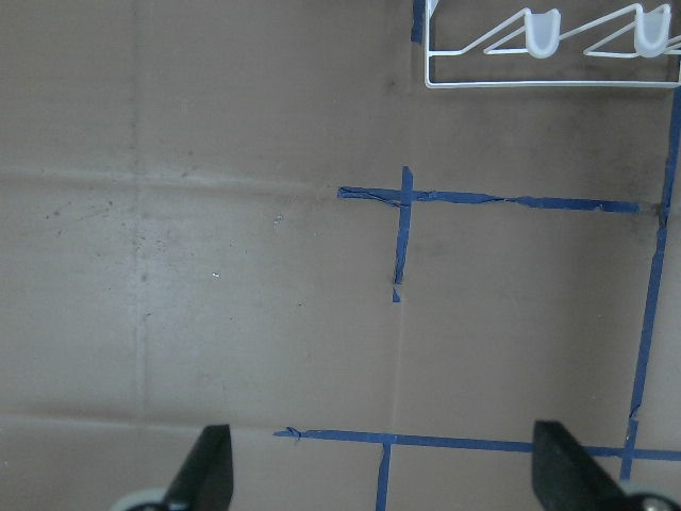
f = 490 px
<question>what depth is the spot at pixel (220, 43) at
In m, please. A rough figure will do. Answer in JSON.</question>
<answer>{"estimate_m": 0.44}</answer>
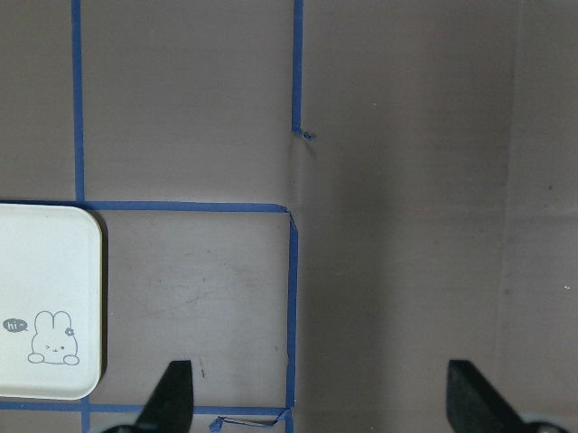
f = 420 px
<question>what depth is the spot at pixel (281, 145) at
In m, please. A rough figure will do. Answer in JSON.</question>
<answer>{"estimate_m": 0.46}</answer>
